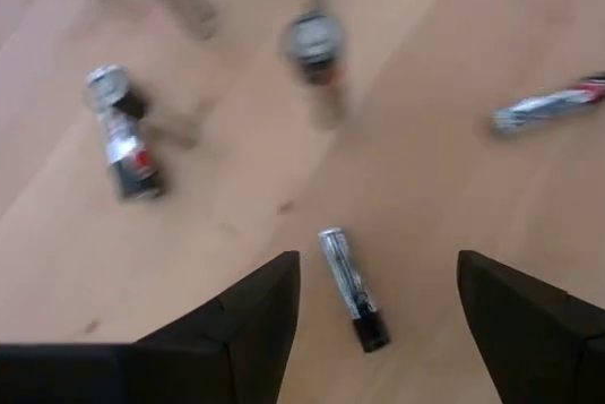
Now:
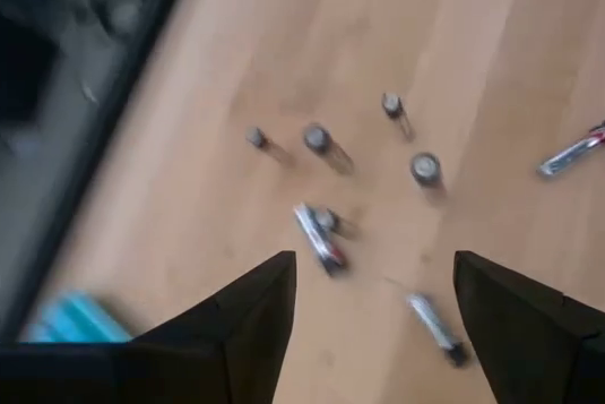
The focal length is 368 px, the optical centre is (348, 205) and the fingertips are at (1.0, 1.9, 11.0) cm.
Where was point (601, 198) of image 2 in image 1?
[561, 181]
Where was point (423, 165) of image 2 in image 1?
[317, 35]
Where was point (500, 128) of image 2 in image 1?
[459, 39]
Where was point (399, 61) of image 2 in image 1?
out of view
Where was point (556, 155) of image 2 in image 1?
[526, 101]
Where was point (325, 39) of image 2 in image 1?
out of view
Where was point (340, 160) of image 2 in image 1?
[192, 5]
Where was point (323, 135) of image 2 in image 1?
out of view
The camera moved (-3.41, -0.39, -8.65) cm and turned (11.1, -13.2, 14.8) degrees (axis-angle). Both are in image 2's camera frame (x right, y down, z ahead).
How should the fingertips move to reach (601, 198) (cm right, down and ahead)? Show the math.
In image 1: (561, 181)
Lens distortion: small
With the camera's turn undone = (561, 181) rotated by (-11.1, 13.2, -14.8) degrees = (684, 179)
Shift in x = 684 − 601 = 83 px
Pixels from centre = 684 − 348 = 336 px
Depth = (focal length × move right − pixels from centre × move ahead) ÷ shift = (368 × (-3.41) − 336 × (-8.65)) ÷ 83 = (-1254.88 − (-2906.4)) ÷ 83 = 1651.52 ÷ 83 = 19.9 cm
Right of the camera ≈ 13.8 cm
Down from the camera ≈ -0.4 cm
From the fingertips = (right, down, depth) − fingertips = (13.8, -0.4, 19.9) − (1.0, 1.9, 11.0) = (12.8, -2.3, 8.9) cm
Between the fingers? no
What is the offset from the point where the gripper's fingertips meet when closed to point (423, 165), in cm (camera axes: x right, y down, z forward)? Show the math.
In image 1: (317, 35)
Lens distortion: small
With the camera's turn undone = (317, 35) rotated by (-11.1, 13.2, -14.8) degrees = (370, 117)
Shift in x = 370 − 423 = -53 px
Pixels from centre = 370 − 348 = 22 px
Depth = (focal length × move right − pixels from centre × move ahead) ÷ shift = (368 × (-3.41) − 22 × (-8.65)) ÷ (-53) = (-1254.88 − (-190.3)) ÷ (-53) = -1064.58 ÷ (-53) = 20.1 cm
Right of the camera = (x − centre x) × depth ÷ focal length = (423 − 348) × 20.1 ÷ 368 = 4.1 cm
Down from the camera = (y − centre y) × depth ÷ focal length = (165 − 205) × 20.1 ÷ 368 = -2.2 cm
From the fingertips = (right, down, depth) − fingertips = (4.1, -2.2, 20.1) − (1.0, 1.9, 11.0) = (3.1, -4.1, 9.1) cm
Between the fingers? no
